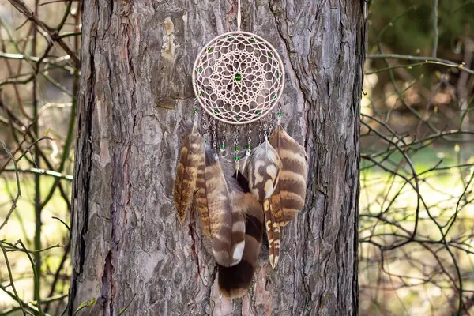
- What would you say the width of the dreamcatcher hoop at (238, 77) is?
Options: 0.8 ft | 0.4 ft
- 0.4 ft
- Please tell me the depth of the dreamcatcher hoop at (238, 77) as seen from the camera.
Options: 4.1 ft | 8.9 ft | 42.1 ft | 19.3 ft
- 4.1 ft
